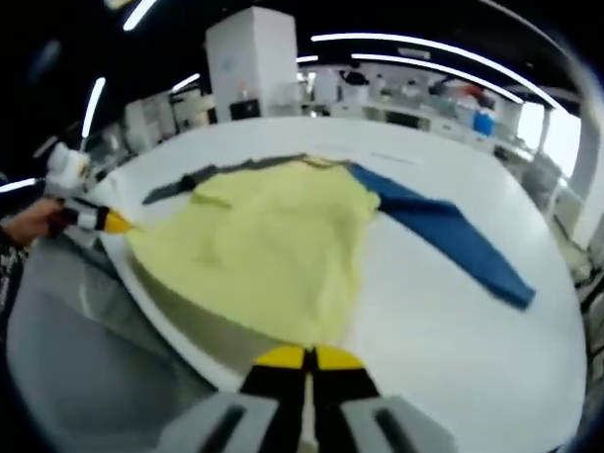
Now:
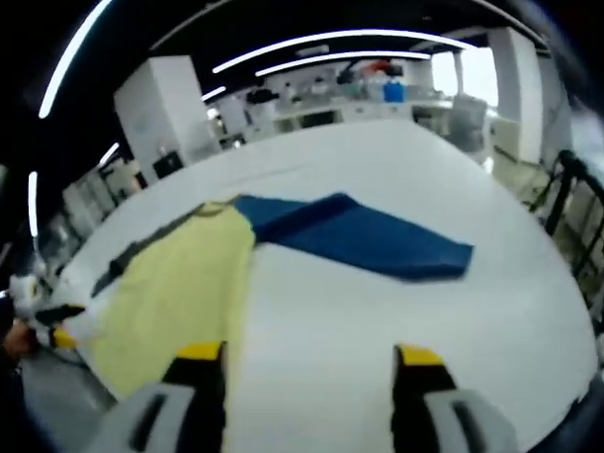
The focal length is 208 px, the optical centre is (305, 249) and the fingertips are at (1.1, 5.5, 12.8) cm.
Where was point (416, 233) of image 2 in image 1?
[502, 262]
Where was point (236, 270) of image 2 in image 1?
[356, 228]
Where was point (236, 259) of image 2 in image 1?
[355, 218]
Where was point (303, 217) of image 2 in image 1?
[418, 206]
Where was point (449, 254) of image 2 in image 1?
[520, 289]
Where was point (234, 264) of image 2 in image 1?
[353, 222]
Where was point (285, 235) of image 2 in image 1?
[400, 215]
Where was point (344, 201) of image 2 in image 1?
[452, 209]
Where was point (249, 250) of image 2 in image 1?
[374, 215]
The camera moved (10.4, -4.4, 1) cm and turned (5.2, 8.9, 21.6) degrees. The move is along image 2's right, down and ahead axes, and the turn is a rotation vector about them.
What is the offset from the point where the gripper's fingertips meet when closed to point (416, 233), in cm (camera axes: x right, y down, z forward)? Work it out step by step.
Match in image 1: (502, 262)
Lens distortion: too large to triangulate
Estimated depth ≈ 23.5 cm
Right of the camera ≈ 14.0 cm
Down from the camera ≈ -1.9 cm
Offset = (right, down, depth) - fingertips = (14.0, -1.9, 23.5) - (1.1, 5.5, 12.8) = (12.9, -7.4, 10.7) cm
Between the fingers? no
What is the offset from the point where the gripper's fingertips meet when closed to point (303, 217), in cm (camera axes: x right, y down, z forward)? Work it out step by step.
Match in image 1: (418, 206)
Lens distortion: too large to triangulate
Estimated depth ≈ 29.7 cm
Right of the camera = (x - centre x) × depth / focal length = (303 - 305) × 29.7 / 208 = -0.3 cm
Down from the camera = (y - centre y) × depth / focal length = (217 - 249) × 29.7 / 208 = -4.6 cm
Offset = (right, down, depth) - fingertips = (-0.3, -4.6, 29.7) - (1.1, 5.5, 12.8) = (-1.4, -10.1, 16.9) cm
Between the fingers? no
